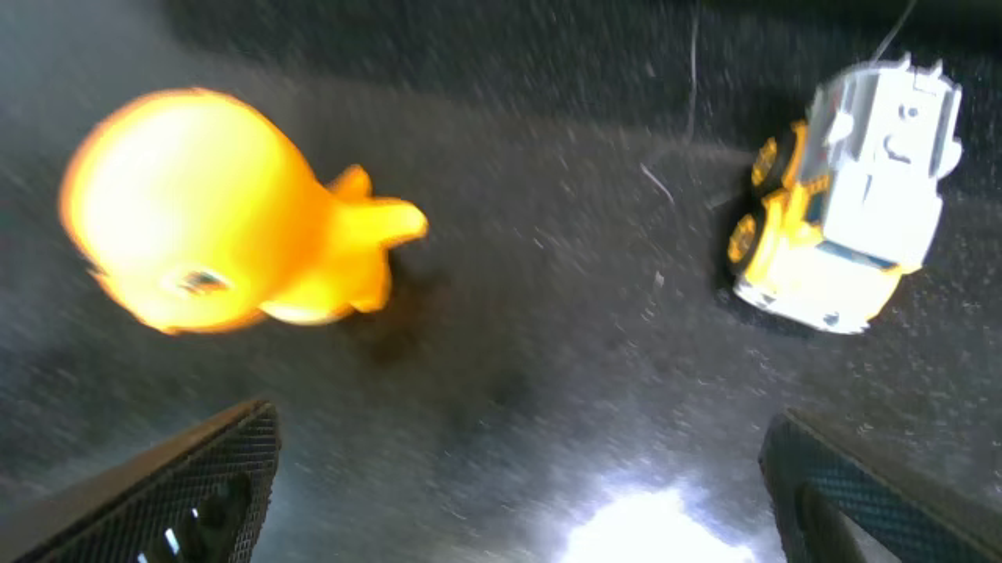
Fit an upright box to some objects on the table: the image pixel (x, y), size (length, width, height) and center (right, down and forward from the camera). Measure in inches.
orange octopus toy: [190, 208]; [8.5, 4.0, 5.4]; [-5.6, -2.1, 8.2] in
yellow white toy truck: [850, 205]; [4.1, 2.3, 2.8]; [5.9, -1.3, 9.3] in

